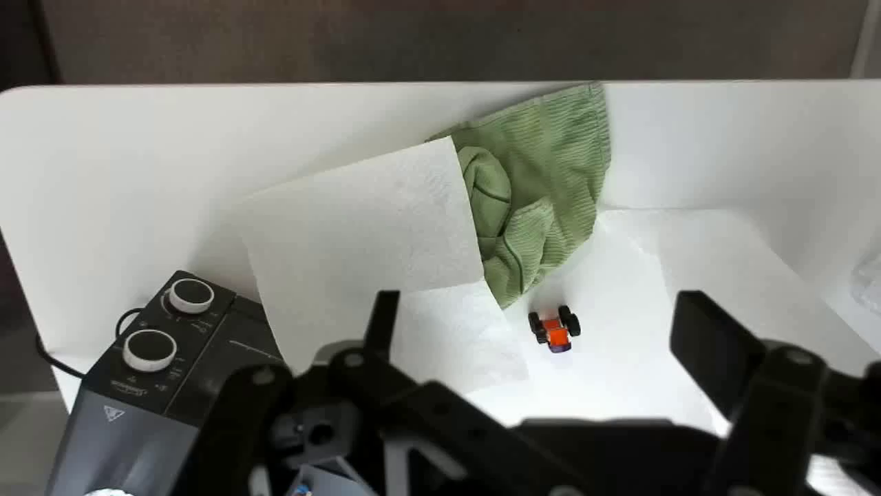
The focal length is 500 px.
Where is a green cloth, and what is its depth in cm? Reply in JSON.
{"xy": [533, 149], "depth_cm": 56.0}
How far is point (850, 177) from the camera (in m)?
0.599
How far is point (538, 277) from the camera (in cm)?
59.5
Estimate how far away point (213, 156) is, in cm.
57.3
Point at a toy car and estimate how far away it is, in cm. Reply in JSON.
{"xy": [552, 329], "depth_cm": 58.6}
